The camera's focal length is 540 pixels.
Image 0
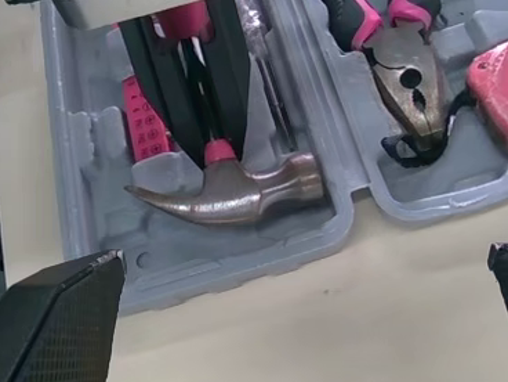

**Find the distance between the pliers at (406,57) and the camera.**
23.1 cm.

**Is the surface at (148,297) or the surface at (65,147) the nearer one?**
The surface at (148,297).

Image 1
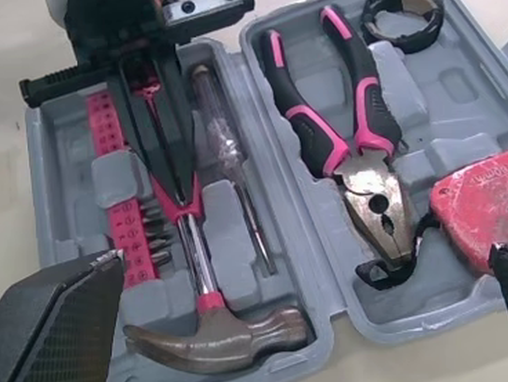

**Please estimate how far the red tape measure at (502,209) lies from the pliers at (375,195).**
5.3 cm.

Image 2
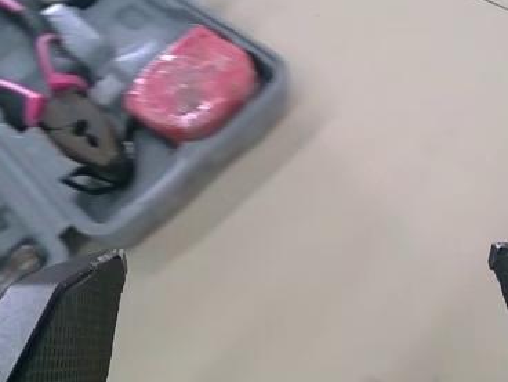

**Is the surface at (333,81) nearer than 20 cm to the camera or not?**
No.

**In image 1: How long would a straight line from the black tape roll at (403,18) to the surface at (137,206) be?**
18.0 cm.

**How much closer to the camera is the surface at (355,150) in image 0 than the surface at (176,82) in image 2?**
3.9 cm.

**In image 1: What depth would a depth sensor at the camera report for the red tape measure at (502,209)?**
22.8 cm.

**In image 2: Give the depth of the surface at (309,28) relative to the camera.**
28.9 cm.

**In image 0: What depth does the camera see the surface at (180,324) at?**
21.4 cm.

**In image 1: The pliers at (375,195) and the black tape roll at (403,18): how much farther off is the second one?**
6.2 cm.

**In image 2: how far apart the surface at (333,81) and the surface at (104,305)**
20.1 cm.

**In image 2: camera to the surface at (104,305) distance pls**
9.0 cm.

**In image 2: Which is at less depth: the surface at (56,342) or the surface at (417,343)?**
The surface at (56,342).

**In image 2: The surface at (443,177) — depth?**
22.6 cm.

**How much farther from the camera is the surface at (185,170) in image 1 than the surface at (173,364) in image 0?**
4.6 cm.

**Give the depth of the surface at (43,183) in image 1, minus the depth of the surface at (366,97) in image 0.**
4.9 cm.

